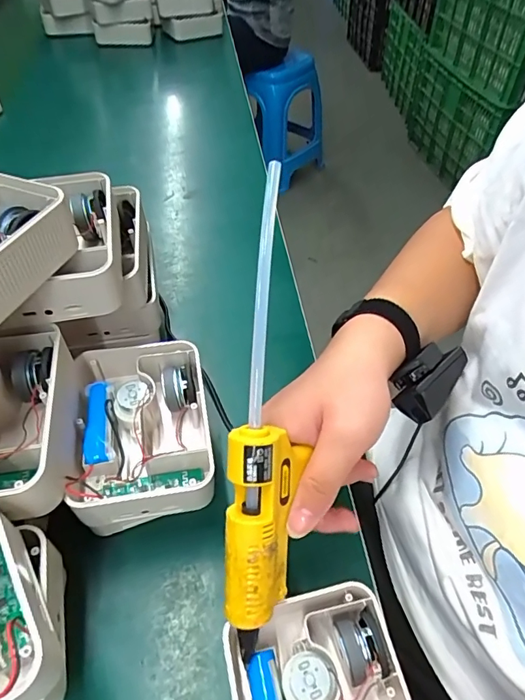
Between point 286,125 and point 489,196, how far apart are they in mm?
1725

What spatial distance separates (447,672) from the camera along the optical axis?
1.273 ft

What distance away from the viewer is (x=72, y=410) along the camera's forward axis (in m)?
0.36

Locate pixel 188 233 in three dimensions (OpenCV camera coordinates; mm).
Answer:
(-100, -157, 634)

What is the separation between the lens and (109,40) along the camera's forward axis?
104.4 cm

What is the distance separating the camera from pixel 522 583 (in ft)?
1.08

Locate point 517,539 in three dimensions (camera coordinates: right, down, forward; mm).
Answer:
(182, 135, 335)

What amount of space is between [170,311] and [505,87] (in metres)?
1.67

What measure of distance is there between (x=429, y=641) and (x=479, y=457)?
166 mm

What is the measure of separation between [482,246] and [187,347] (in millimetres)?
256

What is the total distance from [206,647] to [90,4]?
1.20 metres

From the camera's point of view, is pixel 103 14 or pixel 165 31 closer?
pixel 103 14

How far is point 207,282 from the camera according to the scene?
1.882 ft

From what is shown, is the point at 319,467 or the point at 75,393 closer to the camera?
the point at 319,467

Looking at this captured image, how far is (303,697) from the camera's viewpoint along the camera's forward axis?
0.889ft

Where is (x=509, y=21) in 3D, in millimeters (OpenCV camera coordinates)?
(799, -1066, 1521)

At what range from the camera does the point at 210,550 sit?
36.2 cm

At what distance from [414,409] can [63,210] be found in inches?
11.01

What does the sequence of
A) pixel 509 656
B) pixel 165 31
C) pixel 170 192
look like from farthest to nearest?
pixel 165 31 → pixel 170 192 → pixel 509 656

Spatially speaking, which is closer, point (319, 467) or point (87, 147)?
point (319, 467)

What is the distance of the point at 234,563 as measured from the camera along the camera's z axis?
271 mm

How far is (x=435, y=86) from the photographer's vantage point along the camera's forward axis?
198.4cm

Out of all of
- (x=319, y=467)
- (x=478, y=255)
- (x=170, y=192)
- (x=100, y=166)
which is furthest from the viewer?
(x=100, y=166)
